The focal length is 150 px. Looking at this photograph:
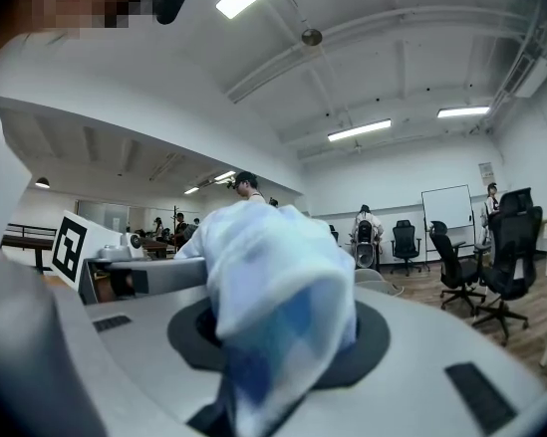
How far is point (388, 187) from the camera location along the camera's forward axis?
9.719 ft

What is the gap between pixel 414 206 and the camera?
2.61 m

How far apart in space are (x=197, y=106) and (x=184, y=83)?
0.37m

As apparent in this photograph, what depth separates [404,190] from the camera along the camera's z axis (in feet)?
8.99

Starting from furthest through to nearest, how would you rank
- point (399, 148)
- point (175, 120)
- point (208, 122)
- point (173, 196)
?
point (173, 196) > point (399, 148) > point (208, 122) > point (175, 120)

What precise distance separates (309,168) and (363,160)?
1.51 m

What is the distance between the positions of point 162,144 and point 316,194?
11.824 feet

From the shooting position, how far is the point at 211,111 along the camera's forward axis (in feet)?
5.69

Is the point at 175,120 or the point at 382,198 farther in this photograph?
the point at 382,198

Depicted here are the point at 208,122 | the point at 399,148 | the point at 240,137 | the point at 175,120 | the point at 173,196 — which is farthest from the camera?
the point at 173,196

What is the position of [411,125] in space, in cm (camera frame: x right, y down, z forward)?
(308.5, -203.1, 221.7)

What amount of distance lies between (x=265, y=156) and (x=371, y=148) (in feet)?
8.98

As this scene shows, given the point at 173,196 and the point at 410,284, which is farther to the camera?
the point at 173,196

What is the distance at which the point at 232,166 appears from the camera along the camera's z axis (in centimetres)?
212.1

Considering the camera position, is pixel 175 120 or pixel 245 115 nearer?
pixel 175 120

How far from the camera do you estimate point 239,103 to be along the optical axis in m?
2.16

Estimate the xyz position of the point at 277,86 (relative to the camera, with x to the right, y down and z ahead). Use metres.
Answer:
(0.033, -2.116, 1.902)

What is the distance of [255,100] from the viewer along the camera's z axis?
7.206 ft

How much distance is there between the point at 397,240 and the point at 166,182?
771.9 cm

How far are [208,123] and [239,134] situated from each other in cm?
56.8

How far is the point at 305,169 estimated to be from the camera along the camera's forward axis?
13.799ft

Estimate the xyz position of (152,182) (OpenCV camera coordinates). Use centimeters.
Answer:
(-472.1, -130.8, 495.3)

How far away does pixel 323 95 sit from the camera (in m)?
1.90
